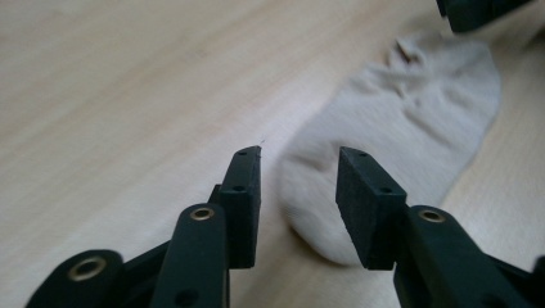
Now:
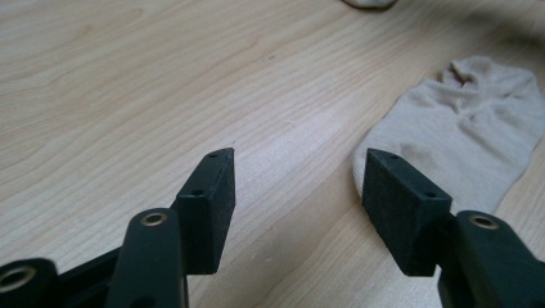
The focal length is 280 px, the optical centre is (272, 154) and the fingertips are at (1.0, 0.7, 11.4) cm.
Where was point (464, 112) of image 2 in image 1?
[410, 96]
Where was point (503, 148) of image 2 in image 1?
[450, 134]
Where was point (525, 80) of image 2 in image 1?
[477, 54]
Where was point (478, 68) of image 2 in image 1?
[425, 44]
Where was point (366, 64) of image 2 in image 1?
[309, 52]
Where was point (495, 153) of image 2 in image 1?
[441, 140]
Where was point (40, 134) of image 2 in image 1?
out of view
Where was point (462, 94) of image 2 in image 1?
[405, 77]
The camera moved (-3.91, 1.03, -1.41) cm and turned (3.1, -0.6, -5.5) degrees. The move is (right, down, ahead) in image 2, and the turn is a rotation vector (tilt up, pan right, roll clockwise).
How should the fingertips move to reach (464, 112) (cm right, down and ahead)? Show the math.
Match in image 1: (410, 96)
Lens distortion: small
Corrected for the turn = (410, 96) rotated by (-3.1, 0.6, 5.5) degrees = (417, 125)
Shift in x = 417 - 464 = -47 px
Pixels from centre = 417 - 272 = 145 px
Depth = (focal length × move right - pixels from centre × move ahead) / shift = (280 × (-3.91) - 145 × (-1.41)) / (-47) = (-1094.8 - (-204.45)) / (-47) = -890.35 / (-47) = 18.9 cm
Right of the camera ≈ 13.1 cm
Down from the camera ≈ -2.9 cm
Offset = (right, down, depth) - fingertips = (13.1, -2.9, 18.9) - (1.0, 0.7, 11.4) = (12.1, -3.6, 7.5) cm
Between the fingers? no
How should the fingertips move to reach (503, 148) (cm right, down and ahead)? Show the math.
Match in image 1: (450, 134)
Lens distortion: small
Corrected for the turn = (450, 134) rotated by (-3.1, 0.6, 5.5) degrees = (454, 166)
Shift in x = 454 - 503 = -49 px
Pixels from centre = 454 - 272 = 182 px
Depth = (focal length × move right - pixels from centre × move ahead) / shift = (280 × (-3.91) - 182 × (-1.41)) / (-49) = (-1094.8 - (-256.62)) / (-49) = -838.18 / (-49) = 17.1 cm
Right of the camera ≈ 14.3 cm
Down from the camera ≈ -0.4 cm
Offset = (right, down, depth) - fingertips = (14.3, -0.4, 17.1) - (1.0, 0.7, 11.4) = (13.3, -1.1, 5.7) cm
Between the fingers? no
